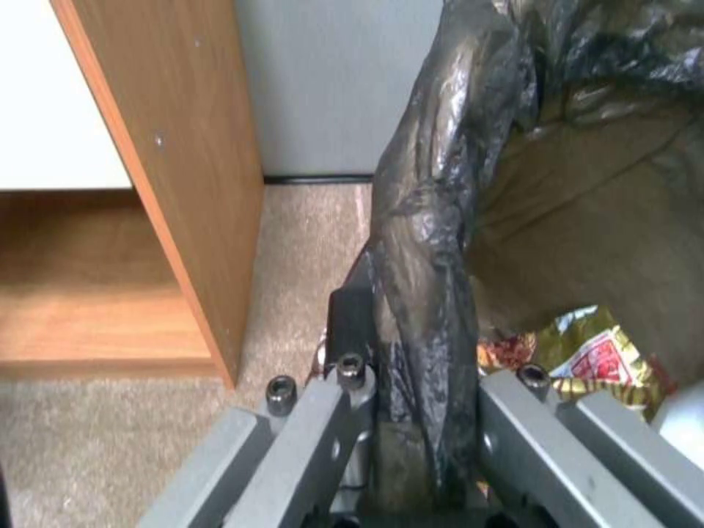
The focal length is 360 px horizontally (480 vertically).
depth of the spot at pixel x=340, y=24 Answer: 531 mm.
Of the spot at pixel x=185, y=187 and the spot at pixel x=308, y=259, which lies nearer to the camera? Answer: The spot at pixel x=185, y=187 is the nearer one.
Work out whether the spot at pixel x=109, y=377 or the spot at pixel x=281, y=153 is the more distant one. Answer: The spot at pixel x=281, y=153, I'd say.
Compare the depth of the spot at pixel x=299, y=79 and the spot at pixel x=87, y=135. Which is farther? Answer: The spot at pixel x=299, y=79 sits farther back.
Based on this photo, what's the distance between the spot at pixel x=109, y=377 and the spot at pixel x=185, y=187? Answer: About 313 mm, straight-line.
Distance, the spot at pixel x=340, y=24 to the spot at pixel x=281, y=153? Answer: Approximately 222 mm.
